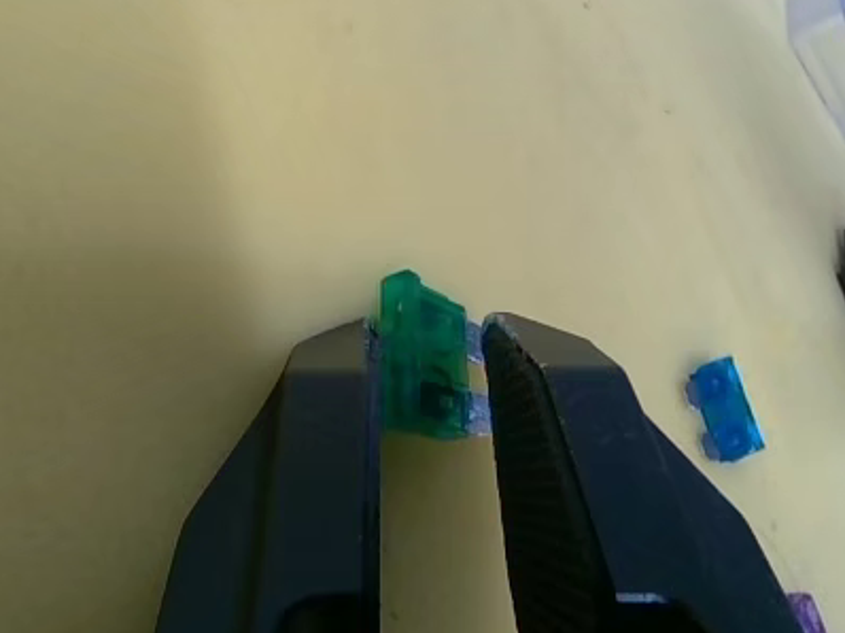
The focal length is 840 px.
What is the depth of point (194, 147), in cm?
10.1
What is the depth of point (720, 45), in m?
0.270
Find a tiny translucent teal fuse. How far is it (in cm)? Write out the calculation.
Pixel: (731, 438)
Opposite edges: (704, 366), (739, 458)
Apparent size = √((739 - 704)² + (458 - 366)²) = 98 px
True size ≈ 1.8 cm
Depth = focal length · true size / apparent size = 840 · 1.8 / 98 = 15.4 cm
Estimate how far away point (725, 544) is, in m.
0.062
